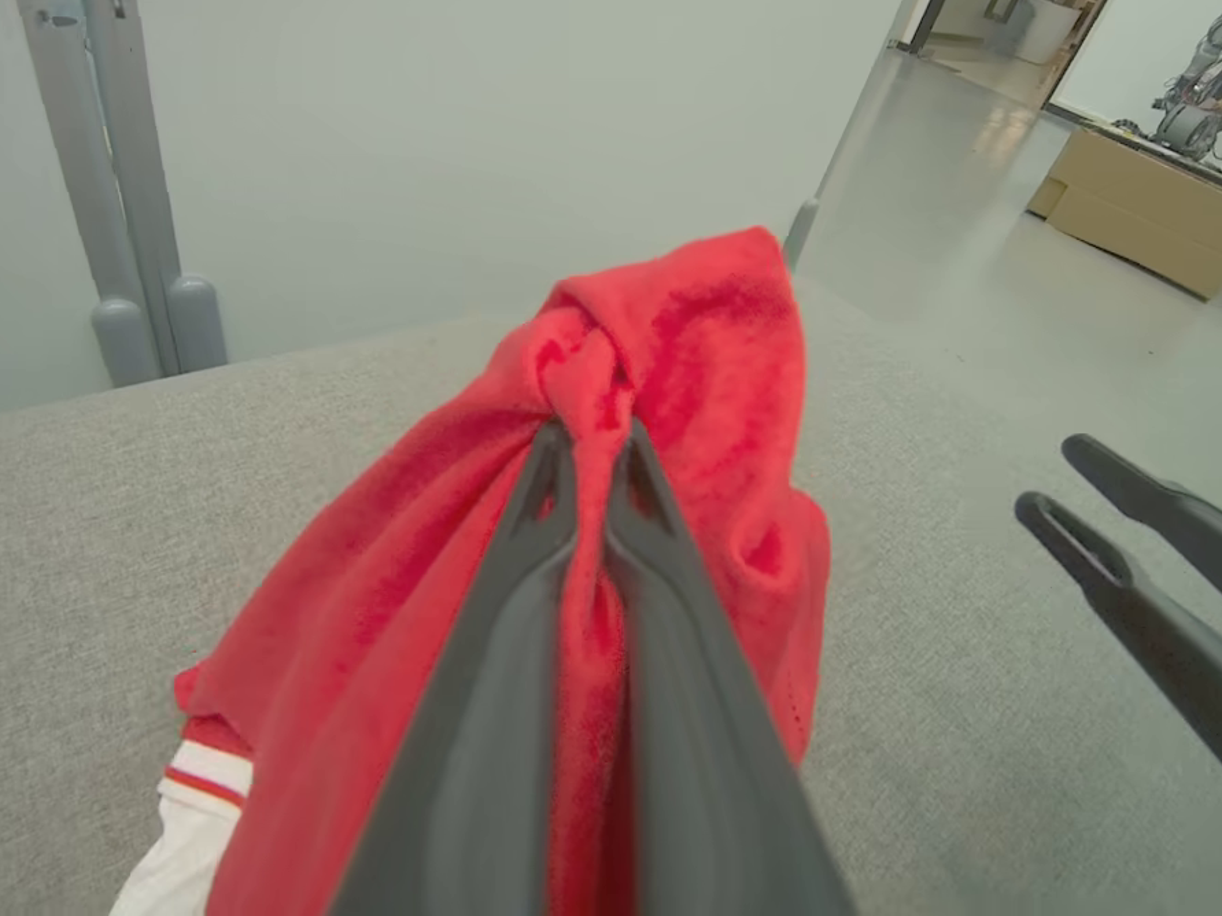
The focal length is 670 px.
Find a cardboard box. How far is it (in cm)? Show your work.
Position in the image: (1126, 198)
Edge pixels: (1132, 261), (1180, 159)
Span in pixels = sqrt((1180 - 1132)^2 + (261 - 159)^2) = 113 px
True span ≈ 32.5 cm
Depth = focal length * true span / span in pixels = 670 * 32.5 / 113 = 192.7 cm
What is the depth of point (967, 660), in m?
0.319
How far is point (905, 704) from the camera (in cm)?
29.3
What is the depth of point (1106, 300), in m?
1.881
